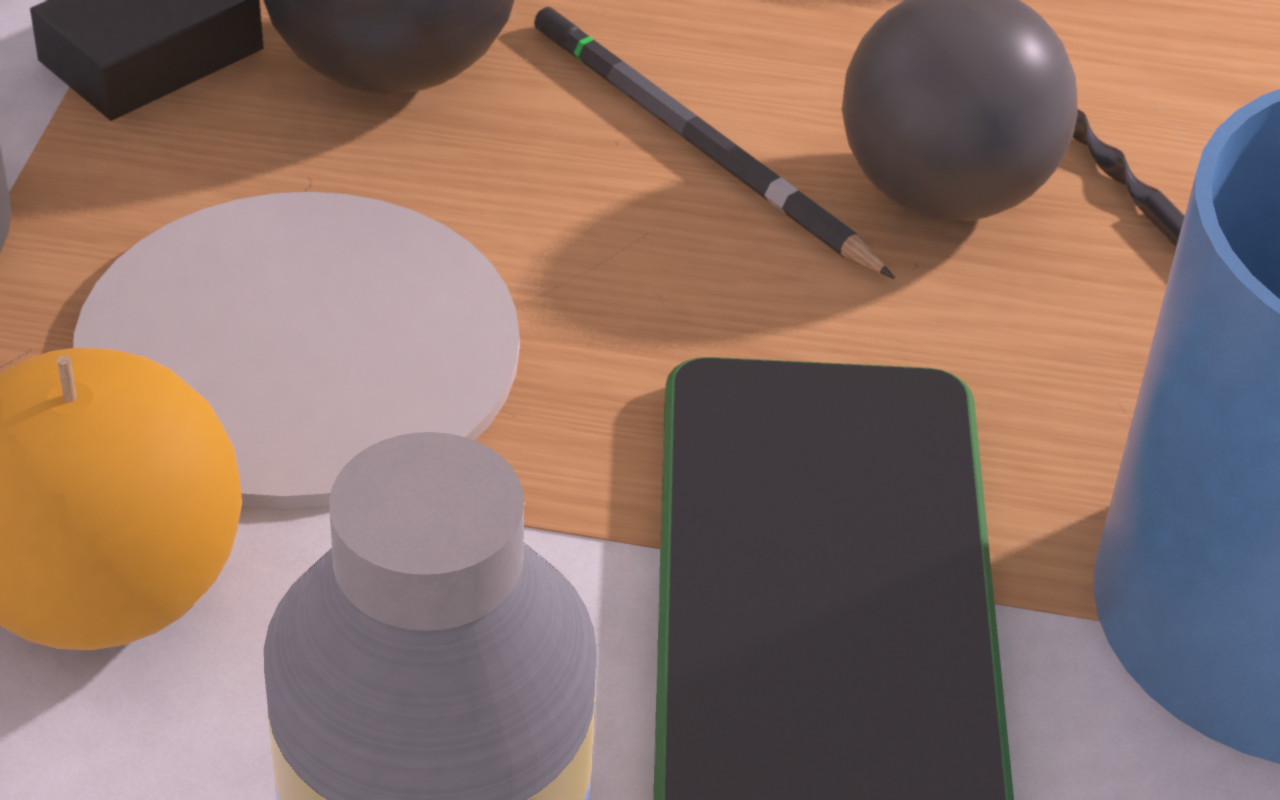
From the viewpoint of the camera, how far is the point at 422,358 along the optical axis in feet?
1.848

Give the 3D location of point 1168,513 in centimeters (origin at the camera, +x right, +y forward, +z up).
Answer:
(10.3, 47.9, -2.2)

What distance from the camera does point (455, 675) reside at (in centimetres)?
38.3

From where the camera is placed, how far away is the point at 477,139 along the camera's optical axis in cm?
62.7

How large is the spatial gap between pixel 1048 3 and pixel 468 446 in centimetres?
34.2

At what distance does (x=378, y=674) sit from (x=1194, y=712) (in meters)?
0.192

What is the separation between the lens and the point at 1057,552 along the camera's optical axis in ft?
1.754

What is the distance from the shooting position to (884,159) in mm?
586

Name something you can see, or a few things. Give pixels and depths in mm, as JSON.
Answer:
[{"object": "coaster", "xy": [314, 330], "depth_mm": 568}, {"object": "bottle", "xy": [430, 642], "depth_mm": 381}]

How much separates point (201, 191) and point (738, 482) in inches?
6.46

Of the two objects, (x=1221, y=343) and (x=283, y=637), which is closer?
(x=283, y=637)

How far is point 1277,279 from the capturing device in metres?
0.512

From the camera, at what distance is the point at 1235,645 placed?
48.1 centimetres

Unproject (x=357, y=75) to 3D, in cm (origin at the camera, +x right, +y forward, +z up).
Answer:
(-7.0, 61.2, 8.0)

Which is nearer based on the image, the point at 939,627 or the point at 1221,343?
the point at 1221,343

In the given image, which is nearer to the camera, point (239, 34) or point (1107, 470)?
point (1107, 470)

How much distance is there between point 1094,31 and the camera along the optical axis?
0.671 meters

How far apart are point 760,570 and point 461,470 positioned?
0.469 feet
